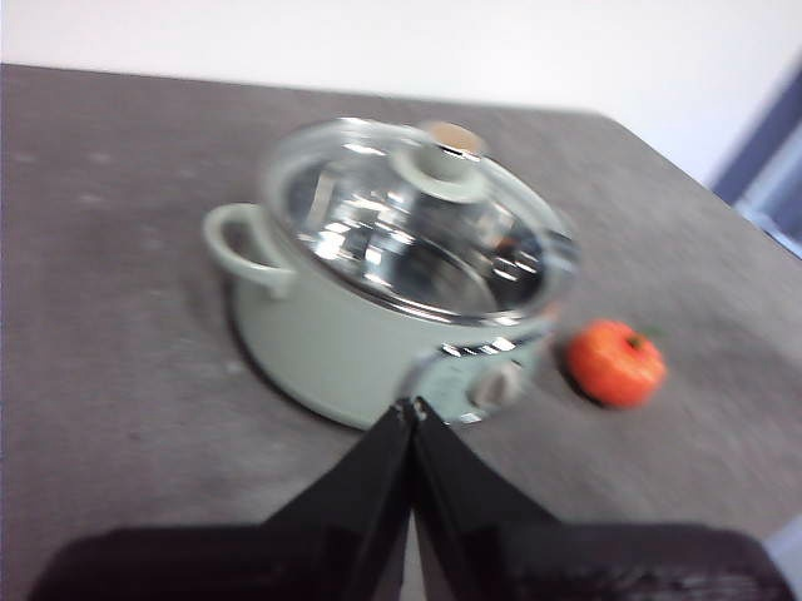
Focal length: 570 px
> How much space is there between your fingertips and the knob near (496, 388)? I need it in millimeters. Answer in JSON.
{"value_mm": 245}
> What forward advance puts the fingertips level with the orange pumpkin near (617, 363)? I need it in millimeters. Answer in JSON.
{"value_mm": 329}
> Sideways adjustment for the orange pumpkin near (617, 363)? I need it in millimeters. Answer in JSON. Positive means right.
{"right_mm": 179}
